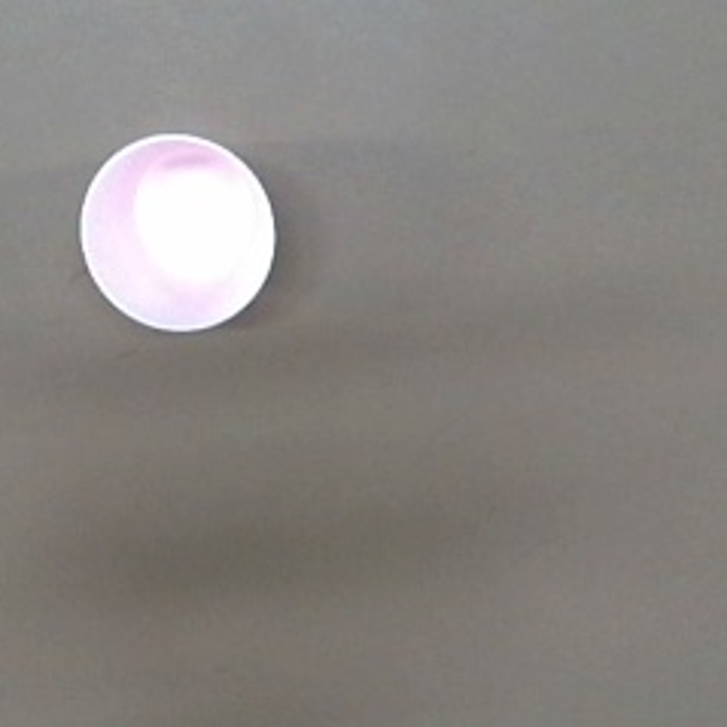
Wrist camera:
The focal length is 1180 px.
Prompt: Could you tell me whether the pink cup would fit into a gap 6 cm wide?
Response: nope

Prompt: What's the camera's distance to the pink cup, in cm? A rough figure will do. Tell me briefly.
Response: The pink cup appears at a camera distance of 52 cm.

